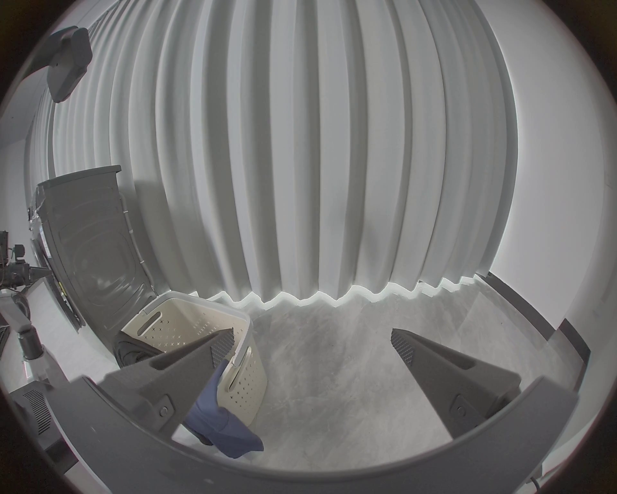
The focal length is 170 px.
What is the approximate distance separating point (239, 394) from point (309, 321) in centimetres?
53.6

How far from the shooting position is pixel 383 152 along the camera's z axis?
640 millimetres

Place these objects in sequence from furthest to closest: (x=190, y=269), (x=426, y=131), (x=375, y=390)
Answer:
(x=190, y=269), (x=426, y=131), (x=375, y=390)

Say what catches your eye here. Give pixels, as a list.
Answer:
- blue garment (222, 424)

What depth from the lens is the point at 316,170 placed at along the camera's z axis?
2.237 feet

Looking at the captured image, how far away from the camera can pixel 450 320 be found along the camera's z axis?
0.697 m

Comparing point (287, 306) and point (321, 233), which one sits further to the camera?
point (287, 306)

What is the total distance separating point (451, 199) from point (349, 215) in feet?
1.947

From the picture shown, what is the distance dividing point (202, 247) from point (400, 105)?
1.166 meters

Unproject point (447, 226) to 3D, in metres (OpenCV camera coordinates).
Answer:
(0.775, -0.111, 0.765)

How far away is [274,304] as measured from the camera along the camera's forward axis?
3.021 feet

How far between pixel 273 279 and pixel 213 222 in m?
0.424

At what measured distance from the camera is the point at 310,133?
1.974 ft

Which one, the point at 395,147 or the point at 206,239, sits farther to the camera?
the point at 206,239

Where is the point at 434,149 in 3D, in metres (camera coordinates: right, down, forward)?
(0.585, -0.452, 0.595)

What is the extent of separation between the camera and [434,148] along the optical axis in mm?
593

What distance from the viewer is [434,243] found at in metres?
0.825

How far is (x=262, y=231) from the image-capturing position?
751 millimetres
